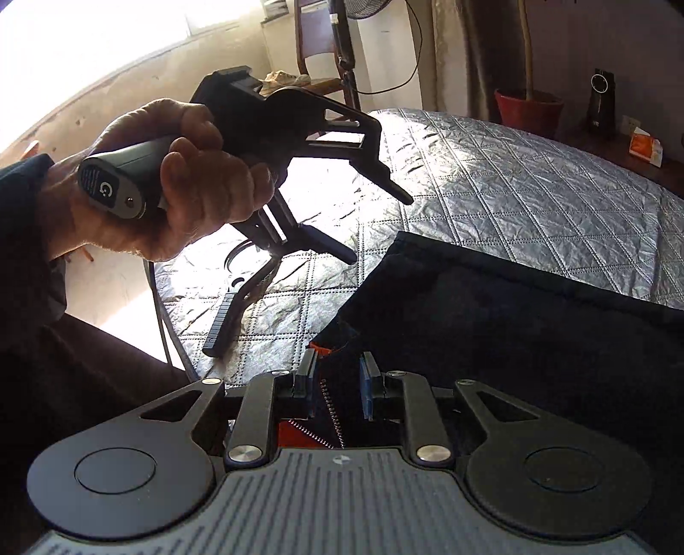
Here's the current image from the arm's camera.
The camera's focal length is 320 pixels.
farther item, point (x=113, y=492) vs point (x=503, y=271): point (x=503, y=271)
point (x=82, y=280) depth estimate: 140 cm
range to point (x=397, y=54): 98 cm
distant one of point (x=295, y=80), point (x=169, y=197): point (x=295, y=80)
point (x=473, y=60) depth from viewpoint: 88 cm
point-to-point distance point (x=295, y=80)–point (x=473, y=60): 76 cm
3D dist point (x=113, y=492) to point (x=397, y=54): 136 cm
